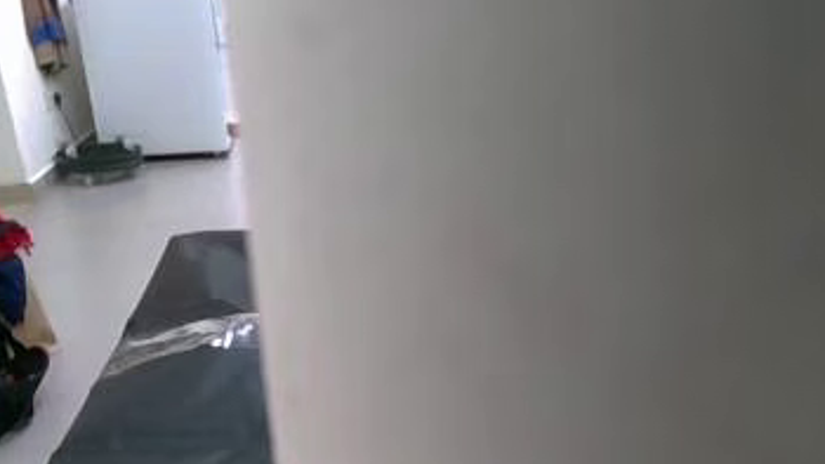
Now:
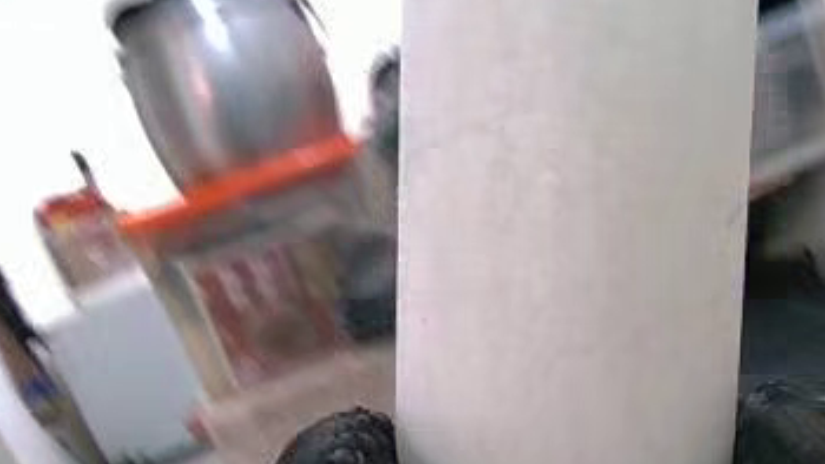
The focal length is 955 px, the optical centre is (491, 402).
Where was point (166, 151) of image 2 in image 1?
out of view
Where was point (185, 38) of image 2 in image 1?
out of view
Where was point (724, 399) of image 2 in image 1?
moved
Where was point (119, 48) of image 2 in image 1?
out of view
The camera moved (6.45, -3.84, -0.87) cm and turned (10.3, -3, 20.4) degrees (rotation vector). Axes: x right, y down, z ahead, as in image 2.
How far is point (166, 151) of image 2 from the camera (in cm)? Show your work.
Same point in image 1: out of view, so can't triangulate
Depth ≈ 126.1 cm
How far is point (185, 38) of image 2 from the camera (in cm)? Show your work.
Same point in image 1: out of view, so can't triangulate
Depth ≈ 119.1 cm
